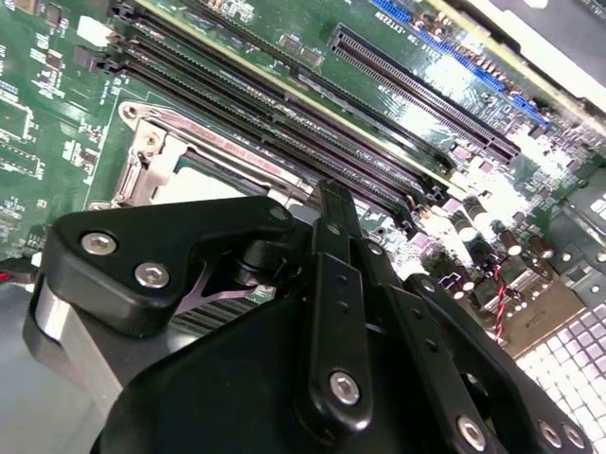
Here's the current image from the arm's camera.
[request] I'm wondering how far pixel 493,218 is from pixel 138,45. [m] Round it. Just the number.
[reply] 0.17
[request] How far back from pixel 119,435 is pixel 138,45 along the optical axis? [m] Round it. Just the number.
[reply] 0.09
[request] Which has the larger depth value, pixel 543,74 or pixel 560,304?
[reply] pixel 560,304
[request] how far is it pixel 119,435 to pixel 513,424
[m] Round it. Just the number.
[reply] 0.08
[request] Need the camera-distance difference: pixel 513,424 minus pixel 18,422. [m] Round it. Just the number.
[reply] -0.08
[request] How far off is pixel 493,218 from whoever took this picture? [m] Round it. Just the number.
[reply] 0.18
